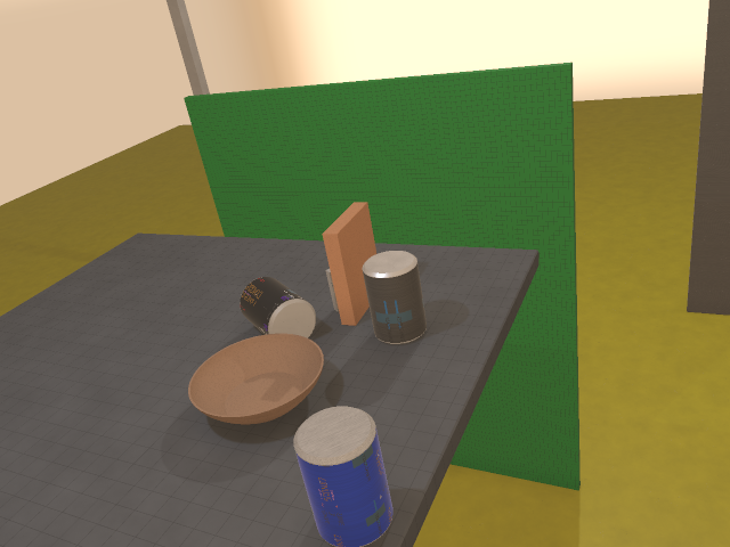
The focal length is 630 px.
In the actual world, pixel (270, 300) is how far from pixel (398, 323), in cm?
18.3 centimetres
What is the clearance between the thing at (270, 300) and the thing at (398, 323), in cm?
8.1 centimetres
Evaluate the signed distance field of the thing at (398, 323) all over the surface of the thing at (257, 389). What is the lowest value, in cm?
9.1 centimetres
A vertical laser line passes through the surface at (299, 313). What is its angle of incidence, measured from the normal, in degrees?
90°
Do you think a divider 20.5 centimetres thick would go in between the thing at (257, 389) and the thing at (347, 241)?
no
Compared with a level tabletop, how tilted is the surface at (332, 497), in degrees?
90°
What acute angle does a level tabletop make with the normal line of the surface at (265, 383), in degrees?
90°
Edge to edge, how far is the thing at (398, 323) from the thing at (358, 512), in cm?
25.2 centimetres
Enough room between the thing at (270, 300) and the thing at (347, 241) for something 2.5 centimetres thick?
yes
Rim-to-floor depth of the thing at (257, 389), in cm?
3.8 centimetres
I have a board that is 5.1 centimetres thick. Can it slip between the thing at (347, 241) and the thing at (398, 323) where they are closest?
no
